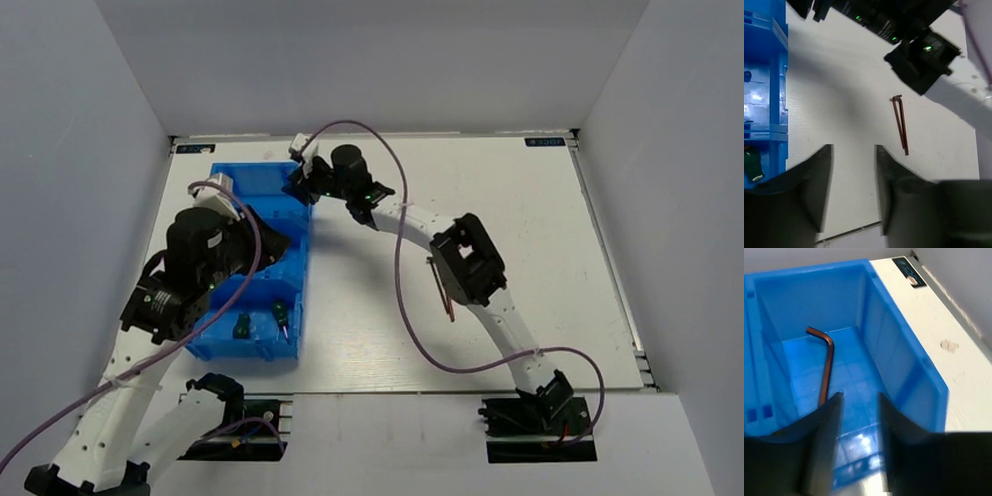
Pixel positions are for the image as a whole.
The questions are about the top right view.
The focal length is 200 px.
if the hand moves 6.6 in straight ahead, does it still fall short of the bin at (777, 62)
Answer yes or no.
Yes
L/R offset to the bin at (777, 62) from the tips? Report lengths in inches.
Left 5.4 in
